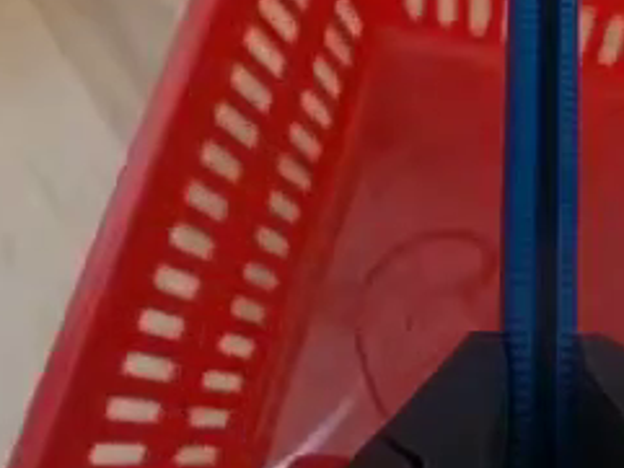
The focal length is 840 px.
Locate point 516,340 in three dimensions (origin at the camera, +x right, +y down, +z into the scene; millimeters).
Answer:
(26, 13, 103)

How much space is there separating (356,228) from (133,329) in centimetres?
5.8

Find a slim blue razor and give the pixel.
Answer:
[542,164]

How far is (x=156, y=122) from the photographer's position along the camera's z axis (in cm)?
13.1

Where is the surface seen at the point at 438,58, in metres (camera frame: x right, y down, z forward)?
(0.028, -0.038, 0.180)

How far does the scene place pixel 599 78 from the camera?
171mm

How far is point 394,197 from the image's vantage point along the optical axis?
17.6 centimetres

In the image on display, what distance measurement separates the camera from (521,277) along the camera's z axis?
106mm

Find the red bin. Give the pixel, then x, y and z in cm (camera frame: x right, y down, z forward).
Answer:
(192, 293), at (-2.0, 1.0, 15.5)

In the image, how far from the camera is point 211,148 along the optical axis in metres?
0.15

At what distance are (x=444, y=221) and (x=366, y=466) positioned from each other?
10.7 centimetres

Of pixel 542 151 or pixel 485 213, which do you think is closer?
pixel 542 151

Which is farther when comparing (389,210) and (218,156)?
(389,210)

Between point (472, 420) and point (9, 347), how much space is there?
0.14 meters

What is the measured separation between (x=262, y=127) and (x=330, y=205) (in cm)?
3.0

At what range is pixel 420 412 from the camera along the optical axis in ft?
0.26

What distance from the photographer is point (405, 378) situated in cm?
16.8

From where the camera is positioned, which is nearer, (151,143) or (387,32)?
(151,143)

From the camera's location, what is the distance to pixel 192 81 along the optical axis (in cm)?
13.3
